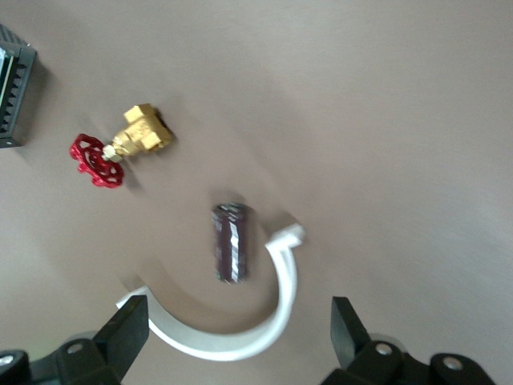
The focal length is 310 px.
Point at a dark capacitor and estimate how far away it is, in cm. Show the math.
Position in the image: (229, 242)
Edges: (230, 203), (230, 282)
Apparent size = 282 - 203 = 79 px
Actual size ≈ 6.7 cm
Depth = focal length × actual size / apparent size = 310 × 6.7 / 79 = 26.3 cm
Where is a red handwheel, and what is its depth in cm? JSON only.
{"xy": [106, 170], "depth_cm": 26.1}
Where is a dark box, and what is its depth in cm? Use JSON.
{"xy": [12, 96], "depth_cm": 27.4}
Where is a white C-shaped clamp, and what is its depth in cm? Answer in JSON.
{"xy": [275, 327], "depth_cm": 26.4}
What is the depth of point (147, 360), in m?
0.350
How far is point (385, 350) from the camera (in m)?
0.102
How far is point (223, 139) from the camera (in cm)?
25.7
